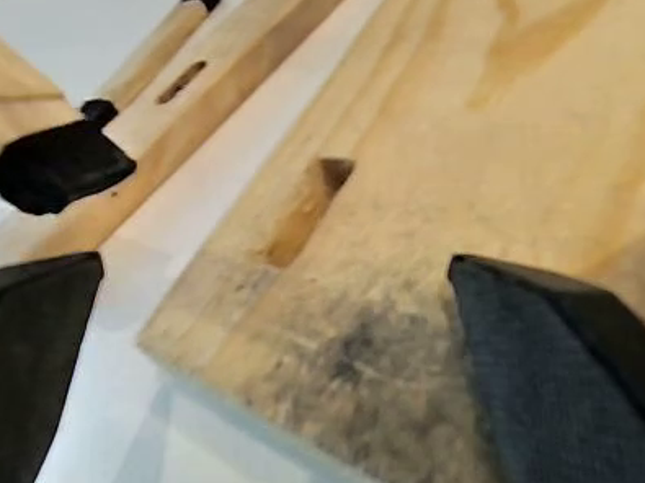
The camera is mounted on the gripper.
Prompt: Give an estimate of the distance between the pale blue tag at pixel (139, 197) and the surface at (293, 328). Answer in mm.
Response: No pale blue tag in this image.

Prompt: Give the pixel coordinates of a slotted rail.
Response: (255, 26)

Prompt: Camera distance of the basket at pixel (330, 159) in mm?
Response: Can't see any basket.

